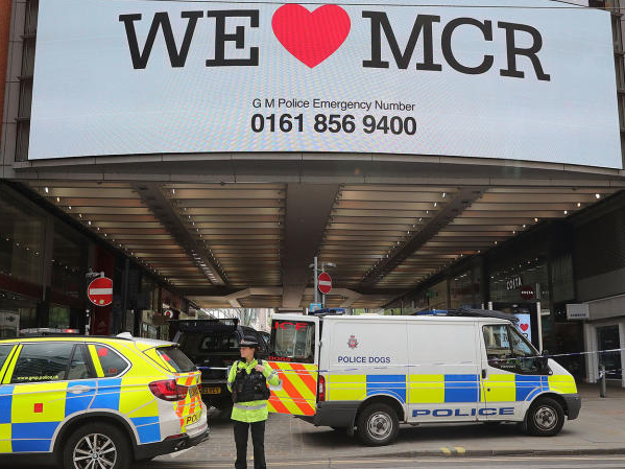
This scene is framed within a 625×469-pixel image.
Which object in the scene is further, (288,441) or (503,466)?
(288,441)

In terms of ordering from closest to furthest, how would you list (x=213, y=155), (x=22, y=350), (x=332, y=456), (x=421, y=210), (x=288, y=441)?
(x=22, y=350), (x=332, y=456), (x=288, y=441), (x=213, y=155), (x=421, y=210)

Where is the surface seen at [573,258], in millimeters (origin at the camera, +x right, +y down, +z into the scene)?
(11091, 1023, 27938)

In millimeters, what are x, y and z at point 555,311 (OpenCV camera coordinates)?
(10742, 3414, 29002)

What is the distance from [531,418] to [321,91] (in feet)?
40.6

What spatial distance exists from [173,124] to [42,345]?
13.2m

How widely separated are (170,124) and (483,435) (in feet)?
43.3

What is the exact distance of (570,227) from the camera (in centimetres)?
2817

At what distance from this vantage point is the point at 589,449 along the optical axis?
952 cm

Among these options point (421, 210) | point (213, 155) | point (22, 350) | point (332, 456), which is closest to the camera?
point (22, 350)

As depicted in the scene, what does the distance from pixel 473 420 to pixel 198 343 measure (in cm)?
637

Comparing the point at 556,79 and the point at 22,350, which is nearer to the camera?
the point at 22,350

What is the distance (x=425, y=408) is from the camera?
10505mm

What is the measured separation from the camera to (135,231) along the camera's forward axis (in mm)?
29758

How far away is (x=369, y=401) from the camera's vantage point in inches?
409

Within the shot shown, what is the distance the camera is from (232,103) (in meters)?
20.2

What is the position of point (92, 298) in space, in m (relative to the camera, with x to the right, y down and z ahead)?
(-5.23, 1.52, 15.92)

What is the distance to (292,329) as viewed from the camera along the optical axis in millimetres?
10729

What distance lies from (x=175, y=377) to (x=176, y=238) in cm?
2374

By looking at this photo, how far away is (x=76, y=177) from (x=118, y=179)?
129 centimetres

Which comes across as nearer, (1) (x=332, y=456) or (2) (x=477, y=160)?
(1) (x=332, y=456)

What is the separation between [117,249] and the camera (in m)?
33.9

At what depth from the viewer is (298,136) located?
19.9m
